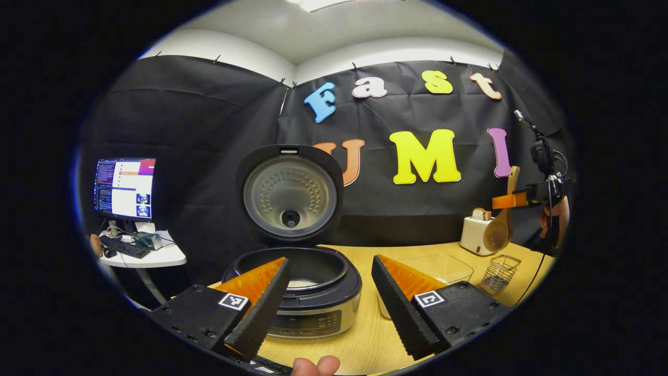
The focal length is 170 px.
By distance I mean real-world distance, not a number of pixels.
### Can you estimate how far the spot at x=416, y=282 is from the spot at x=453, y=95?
1028mm

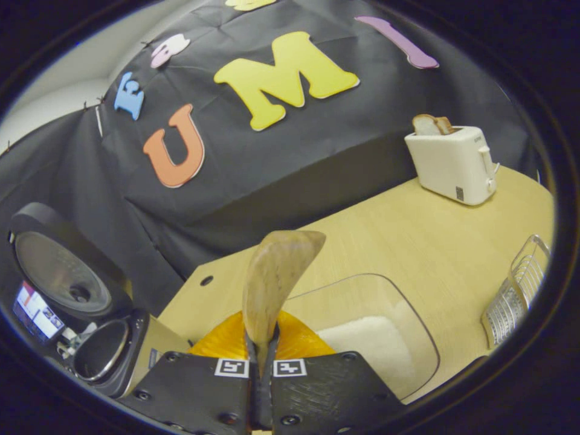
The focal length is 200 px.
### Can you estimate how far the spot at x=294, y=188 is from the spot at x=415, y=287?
461mm

